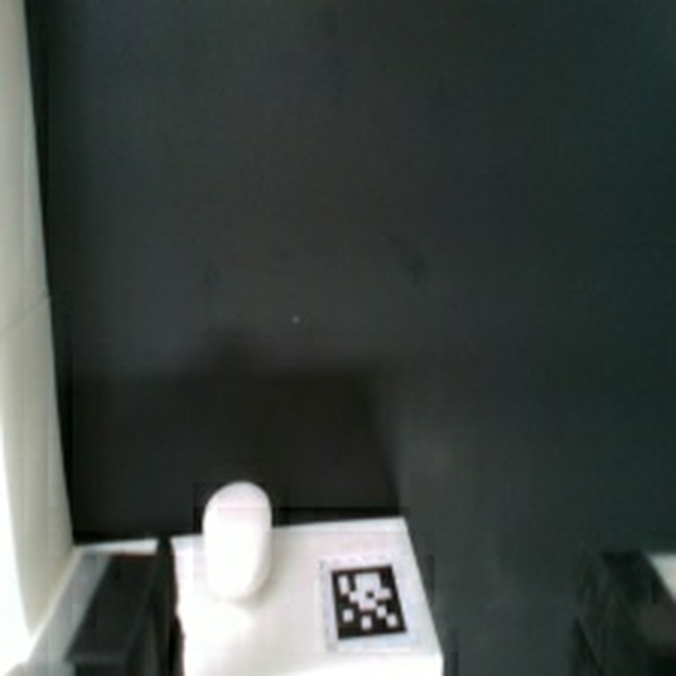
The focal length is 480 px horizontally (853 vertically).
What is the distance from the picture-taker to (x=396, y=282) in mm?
156

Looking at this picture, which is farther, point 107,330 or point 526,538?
point 526,538

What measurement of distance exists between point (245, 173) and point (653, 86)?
0.133 meters

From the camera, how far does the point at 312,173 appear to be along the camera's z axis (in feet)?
0.482

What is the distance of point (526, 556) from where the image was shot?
0.184 m

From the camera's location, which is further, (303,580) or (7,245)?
(303,580)

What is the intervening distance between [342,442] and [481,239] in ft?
0.198

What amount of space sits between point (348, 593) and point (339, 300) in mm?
52

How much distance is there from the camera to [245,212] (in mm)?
147

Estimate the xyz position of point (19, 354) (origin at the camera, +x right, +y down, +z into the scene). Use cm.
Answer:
(-8.9, 0.3, 13.1)

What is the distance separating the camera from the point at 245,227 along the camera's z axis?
14.7 centimetres

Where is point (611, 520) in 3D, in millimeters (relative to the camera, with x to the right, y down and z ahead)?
(104, 41, 186)

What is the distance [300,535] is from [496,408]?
0.241 ft

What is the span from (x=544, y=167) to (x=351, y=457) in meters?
0.084

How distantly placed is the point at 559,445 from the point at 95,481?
162 millimetres

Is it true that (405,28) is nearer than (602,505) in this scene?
Yes

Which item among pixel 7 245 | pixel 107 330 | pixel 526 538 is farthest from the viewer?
pixel 526 538

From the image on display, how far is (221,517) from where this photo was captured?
131 mm

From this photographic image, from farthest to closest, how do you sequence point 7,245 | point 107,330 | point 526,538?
point 526,538 → point 107,330 → point 7,245

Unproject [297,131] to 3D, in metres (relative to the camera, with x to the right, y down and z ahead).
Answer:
(-0.014, -0.034, 0.144)

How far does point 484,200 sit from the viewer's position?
0.155 meters

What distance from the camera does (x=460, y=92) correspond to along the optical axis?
0.148m

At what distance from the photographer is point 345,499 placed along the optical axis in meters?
0.169
